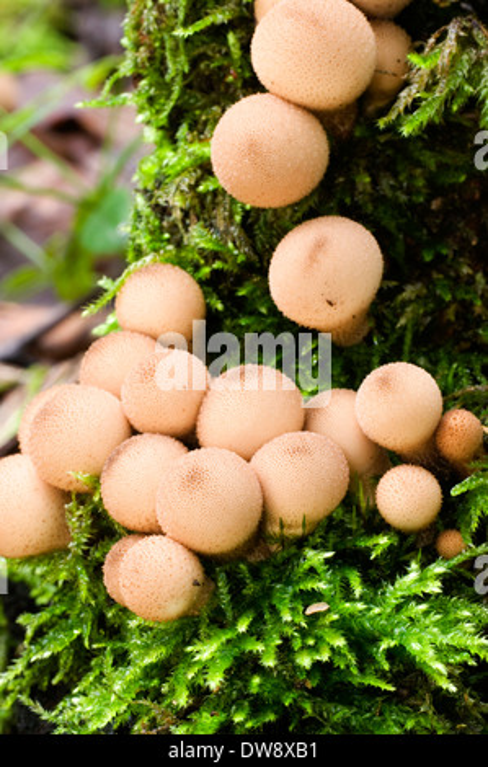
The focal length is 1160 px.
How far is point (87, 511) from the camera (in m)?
0.277
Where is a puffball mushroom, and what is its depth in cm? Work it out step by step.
Pixel: (327, 276)
Endpoints: (322, 216), (335, 341)
Apparent size = √((335 - 322)² + (341 - 216)²) = 126 px
Real size ≈ 3.0 cm
Distance from the camera = focal length × real size / apparent size = 1160 × 3.0 / 126 = 27.6 cm
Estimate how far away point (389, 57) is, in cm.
28.9
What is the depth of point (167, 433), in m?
0.274
